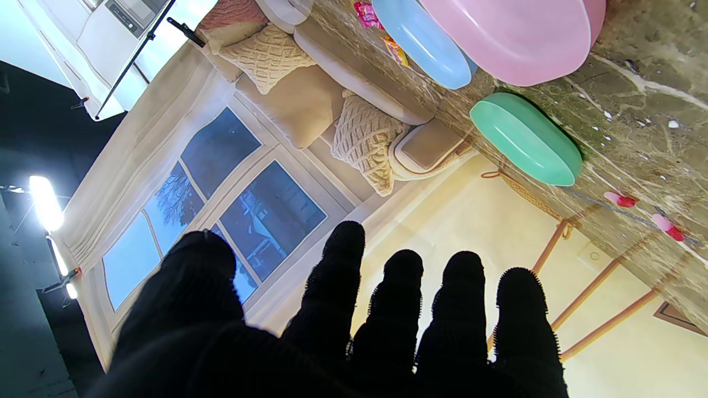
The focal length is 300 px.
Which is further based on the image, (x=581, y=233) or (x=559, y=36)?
(x=581, y=233)

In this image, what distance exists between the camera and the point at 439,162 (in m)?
0.61

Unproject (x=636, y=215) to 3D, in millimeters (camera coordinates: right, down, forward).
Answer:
(292, 13, 314)

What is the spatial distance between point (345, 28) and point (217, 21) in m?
0.50

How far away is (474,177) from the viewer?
1.920 feet

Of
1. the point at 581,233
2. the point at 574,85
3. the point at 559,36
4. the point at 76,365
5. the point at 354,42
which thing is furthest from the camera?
the point at 76,365

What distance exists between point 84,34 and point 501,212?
83.05 inches

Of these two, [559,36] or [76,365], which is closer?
[559,36]

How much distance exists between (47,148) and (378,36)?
360.2cm

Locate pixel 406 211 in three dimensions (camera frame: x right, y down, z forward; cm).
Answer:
(9.7, 1.6, 60.2)

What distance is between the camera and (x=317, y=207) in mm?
689

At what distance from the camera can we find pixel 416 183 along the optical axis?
2.016 ft

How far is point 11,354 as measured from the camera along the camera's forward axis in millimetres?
1815

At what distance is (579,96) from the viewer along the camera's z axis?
0.22 meters

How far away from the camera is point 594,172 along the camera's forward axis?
0.30 metres

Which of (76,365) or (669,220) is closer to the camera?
(669,220)

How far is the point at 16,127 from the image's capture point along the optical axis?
263.0 cm

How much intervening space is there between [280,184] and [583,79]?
637 mm

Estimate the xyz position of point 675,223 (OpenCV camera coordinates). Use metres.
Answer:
(0.285, 0.018, 0.266)

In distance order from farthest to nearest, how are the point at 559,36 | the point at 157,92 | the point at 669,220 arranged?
the point at 157,92
the point at 669,220
the point at 559,36

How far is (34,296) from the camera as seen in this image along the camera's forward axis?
205.9 centimetres

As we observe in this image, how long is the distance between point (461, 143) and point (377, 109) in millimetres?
216

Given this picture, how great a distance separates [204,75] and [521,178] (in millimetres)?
946
